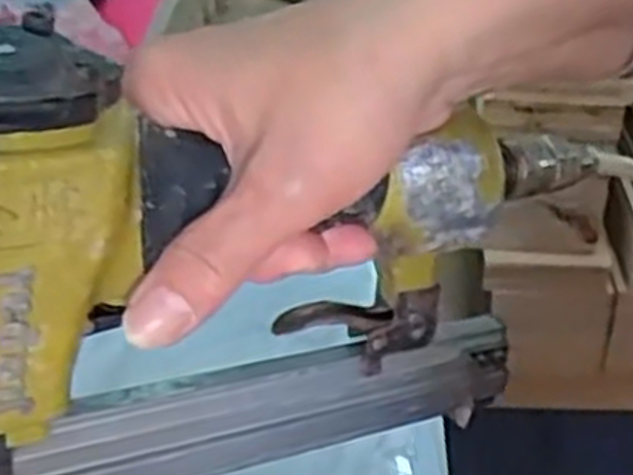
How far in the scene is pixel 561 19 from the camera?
29.9 cm

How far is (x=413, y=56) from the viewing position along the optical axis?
0.283 meters

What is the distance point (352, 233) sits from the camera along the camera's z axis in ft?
1.044

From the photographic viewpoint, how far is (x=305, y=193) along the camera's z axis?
0.916 ft

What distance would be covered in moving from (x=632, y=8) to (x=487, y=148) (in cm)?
6.4

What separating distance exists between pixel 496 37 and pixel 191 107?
0.295 ft

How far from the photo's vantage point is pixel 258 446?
363 mm

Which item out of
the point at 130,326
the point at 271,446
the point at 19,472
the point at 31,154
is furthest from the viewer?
the point at 271,446

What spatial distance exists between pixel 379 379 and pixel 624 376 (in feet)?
1.687

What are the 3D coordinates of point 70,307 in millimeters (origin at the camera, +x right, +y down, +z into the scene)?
(-64, 18, 273)

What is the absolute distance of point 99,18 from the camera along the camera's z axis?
790 millimetres

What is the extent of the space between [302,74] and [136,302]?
0.256ft

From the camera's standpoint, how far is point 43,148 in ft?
0.817

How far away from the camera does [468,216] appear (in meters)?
0.337

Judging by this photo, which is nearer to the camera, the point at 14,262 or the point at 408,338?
the point at 14,262

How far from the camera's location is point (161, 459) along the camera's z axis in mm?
343

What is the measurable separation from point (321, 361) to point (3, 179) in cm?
15.9

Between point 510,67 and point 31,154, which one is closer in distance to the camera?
point 31,154

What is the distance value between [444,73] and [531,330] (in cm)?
55.6

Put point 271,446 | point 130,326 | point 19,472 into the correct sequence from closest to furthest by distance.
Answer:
point 130,326
point 19,472
point 271,446

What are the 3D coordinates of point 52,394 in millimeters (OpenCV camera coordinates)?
(-72, 43, 286)

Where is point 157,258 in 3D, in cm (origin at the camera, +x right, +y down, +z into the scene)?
(-4.5, 0.6, 29.6)

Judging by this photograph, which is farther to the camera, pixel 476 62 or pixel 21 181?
pixel 476 62
